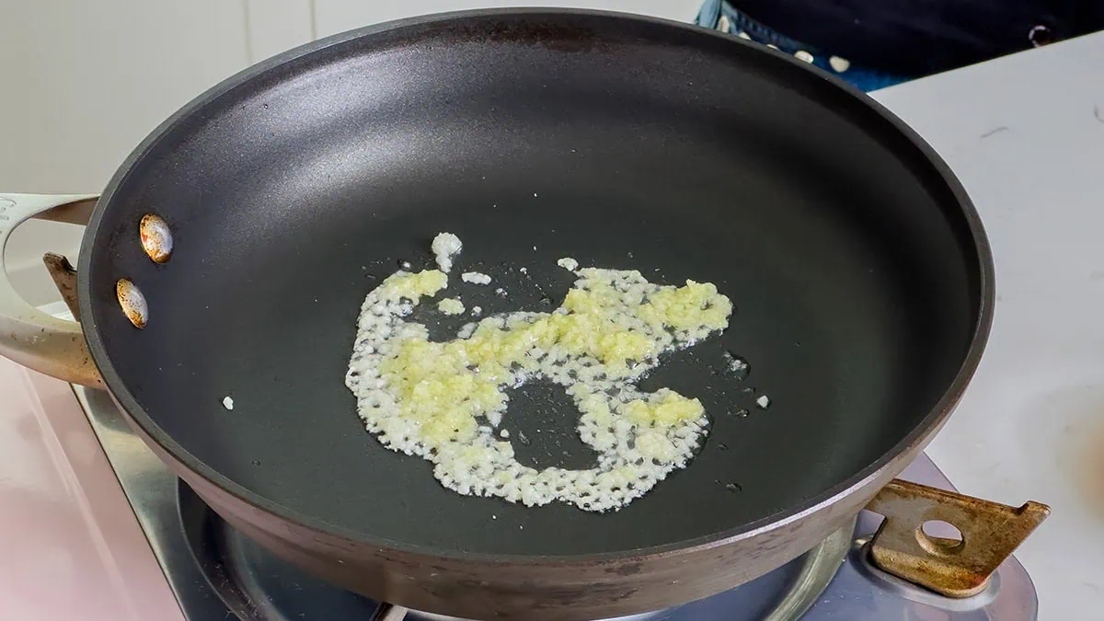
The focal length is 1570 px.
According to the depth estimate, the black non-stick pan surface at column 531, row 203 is 520 millimetres from the camera.
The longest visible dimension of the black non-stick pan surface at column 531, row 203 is 280 millimetres.
